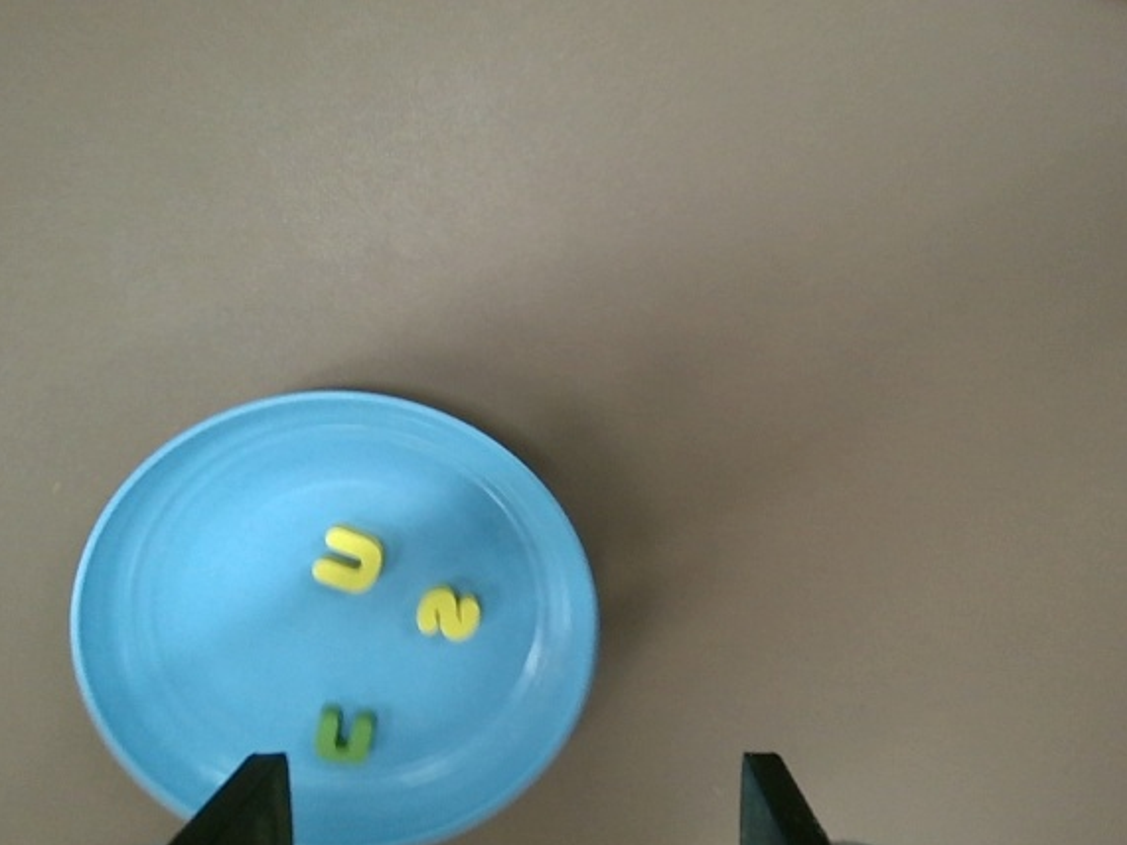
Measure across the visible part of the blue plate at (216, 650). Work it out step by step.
Physical size ≈ 19.7 cm
Edges: (91, 536), (581, 707)
Size in the image = sqrt((581 - 91)^2 + (707 - 536)^2) = 519 px
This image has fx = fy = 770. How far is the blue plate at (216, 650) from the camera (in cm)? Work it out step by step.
Distance = focal length * physical size / size in the image = 770 * 19.7 / 519 = 29.2 cm
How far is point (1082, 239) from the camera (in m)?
0.334
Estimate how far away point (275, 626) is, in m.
0.310
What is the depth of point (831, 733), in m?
0.374
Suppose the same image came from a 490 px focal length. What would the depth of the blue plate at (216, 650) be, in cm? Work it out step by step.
Distance = focal length * physical size / size in the image = 490 * 19.7 / 519 = 18.6 cm
